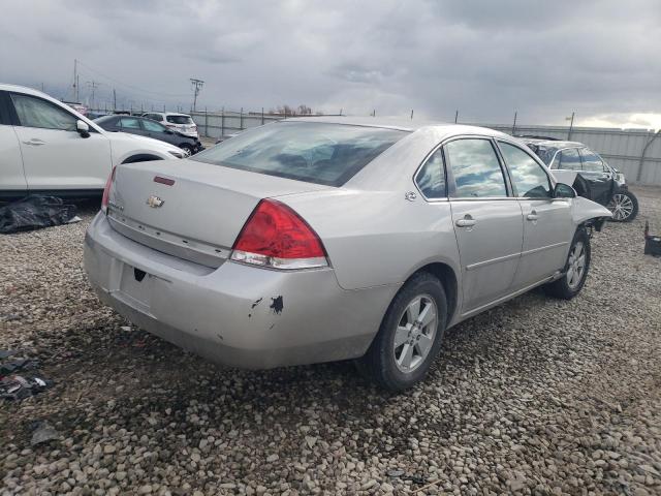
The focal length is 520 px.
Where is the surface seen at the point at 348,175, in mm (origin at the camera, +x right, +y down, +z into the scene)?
(96, -387, 2752)

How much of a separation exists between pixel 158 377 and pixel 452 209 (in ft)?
6.44

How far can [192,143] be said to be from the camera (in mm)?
19016

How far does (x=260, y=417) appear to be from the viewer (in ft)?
8.62

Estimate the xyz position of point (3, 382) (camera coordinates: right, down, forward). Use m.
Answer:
(-1.71, 0.70, 2.70)

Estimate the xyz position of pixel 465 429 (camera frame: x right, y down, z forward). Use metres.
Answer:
(0.71, 0.95, 2.72)

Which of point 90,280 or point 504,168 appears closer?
point 90,280

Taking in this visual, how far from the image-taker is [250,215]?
230 centimetres

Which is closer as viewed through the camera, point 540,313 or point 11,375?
point 11,375

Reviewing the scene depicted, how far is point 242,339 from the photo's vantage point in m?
2.23

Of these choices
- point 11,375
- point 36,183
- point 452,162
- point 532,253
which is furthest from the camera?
point 36,183

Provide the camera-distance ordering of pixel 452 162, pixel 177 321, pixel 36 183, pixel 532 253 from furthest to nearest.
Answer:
pixel 36 183, pixel 532 253, pixel 452 162, pixel 177 321

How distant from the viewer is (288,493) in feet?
7.00

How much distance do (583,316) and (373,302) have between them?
300 centimetres

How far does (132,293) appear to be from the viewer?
2.57 meters

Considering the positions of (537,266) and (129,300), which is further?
(537,266)

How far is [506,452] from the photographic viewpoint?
256 cm

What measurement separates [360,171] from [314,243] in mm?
663

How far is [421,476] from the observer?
2.32m

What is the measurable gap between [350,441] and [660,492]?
143cm

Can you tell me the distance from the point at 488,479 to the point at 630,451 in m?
0.87

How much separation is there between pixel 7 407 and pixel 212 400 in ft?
3.18

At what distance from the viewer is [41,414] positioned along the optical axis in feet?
8.14
